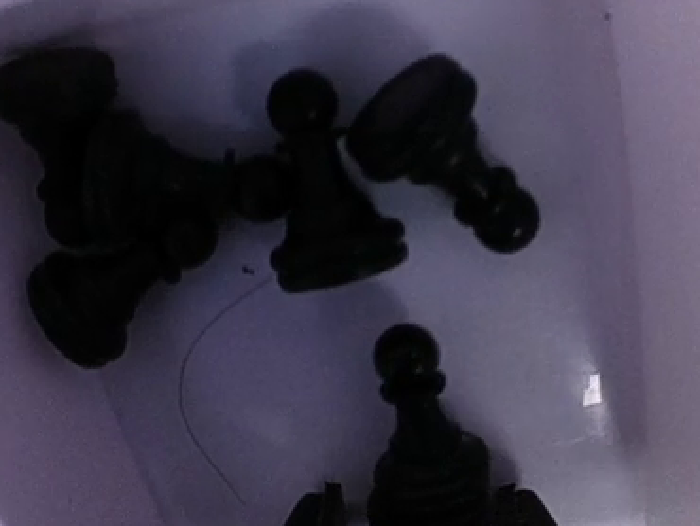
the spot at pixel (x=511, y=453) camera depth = 0.09 m
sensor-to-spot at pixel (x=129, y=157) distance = 0.07 m
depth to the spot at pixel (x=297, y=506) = 0.09 m
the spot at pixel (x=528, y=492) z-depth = 0.09 m
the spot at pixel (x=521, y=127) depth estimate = 0.08 m
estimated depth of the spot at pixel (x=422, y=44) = 0.08 m
